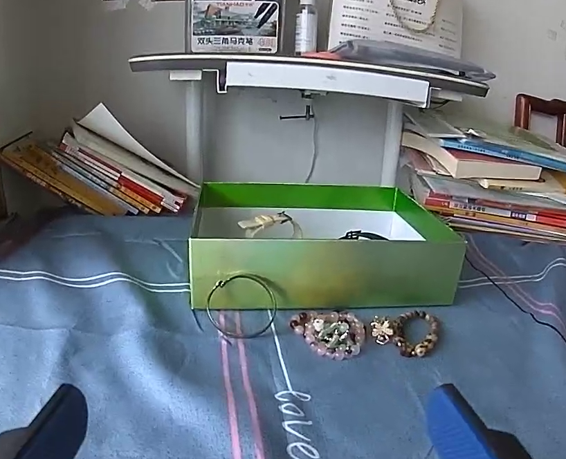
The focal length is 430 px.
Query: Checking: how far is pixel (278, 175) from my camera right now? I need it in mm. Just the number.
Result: 800
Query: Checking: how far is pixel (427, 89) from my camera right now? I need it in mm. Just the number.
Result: 486
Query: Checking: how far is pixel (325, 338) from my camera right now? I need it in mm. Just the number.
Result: 350
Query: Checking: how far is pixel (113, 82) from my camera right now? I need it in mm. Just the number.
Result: 690
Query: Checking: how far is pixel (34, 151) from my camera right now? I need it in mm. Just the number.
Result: 573
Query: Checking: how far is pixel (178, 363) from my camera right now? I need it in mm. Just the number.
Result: 313
